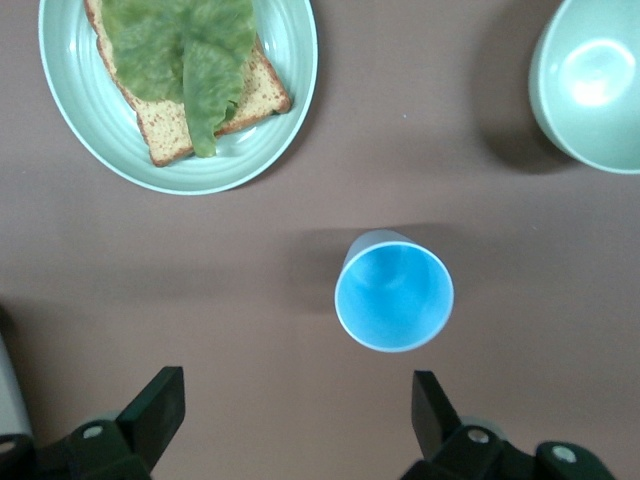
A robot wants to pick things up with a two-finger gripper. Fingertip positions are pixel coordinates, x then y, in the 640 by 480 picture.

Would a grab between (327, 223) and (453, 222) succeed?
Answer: No

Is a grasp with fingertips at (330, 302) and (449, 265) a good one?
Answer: Yes

